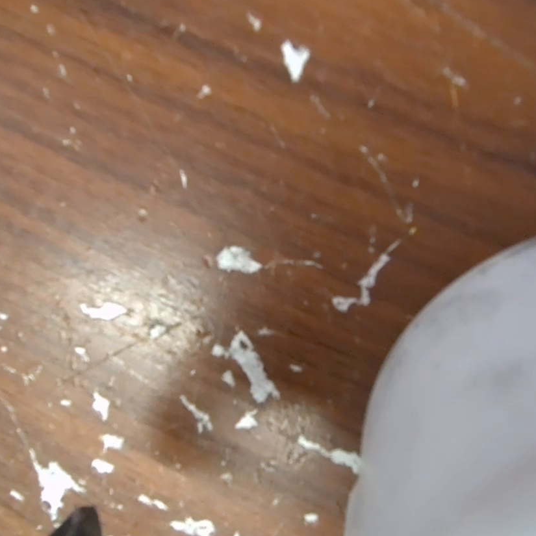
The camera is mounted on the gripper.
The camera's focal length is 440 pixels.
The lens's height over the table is 8.5 centimeters.
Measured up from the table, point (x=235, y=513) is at 0.0 centimeters.
